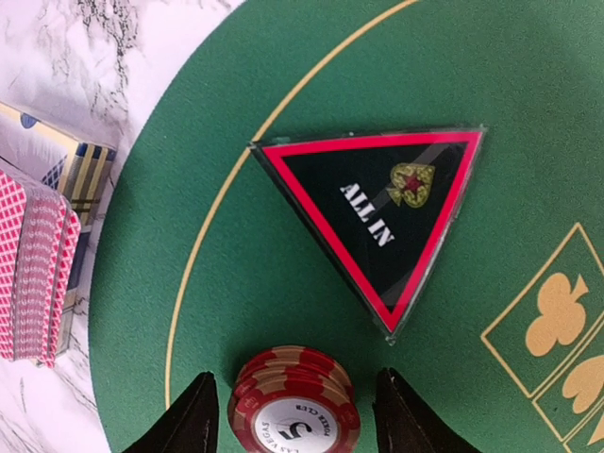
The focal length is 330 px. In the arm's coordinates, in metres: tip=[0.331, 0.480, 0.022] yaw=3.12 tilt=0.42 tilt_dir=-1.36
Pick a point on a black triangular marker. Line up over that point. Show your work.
Black triangular marker: at (378, 197)
Going straight down, the gripper lands at: (297, 389)
Gap right in the image ≈ 0.022 m
Gap up in the image ≈ 0.058 m
Image right, in the arm's axes = (cos(yaw), sin(yaw)) = (cos(3.12), sin(3.12)) = (-1.000, 0.022)
Image up, in the arm's axes = (-sin(yaw), cos(yaw)) = (-0.022, -1.000)
Move = gap right × image right + gap up × image up = 0.022 × (-1.000, 0.022) + 0.058 × (-0.022, -1.000) = (-0.023, -0.058) m
Target = tip + move = (0.331, 0.480) + (-0.023, -0.058) = (0.308, 0.422) m
Distance to move = √((-0.023)² + (-0.058)²) = 0.062 m
Lined up already (within 0.02 m)? 0.062 ≥ 0.02, so no
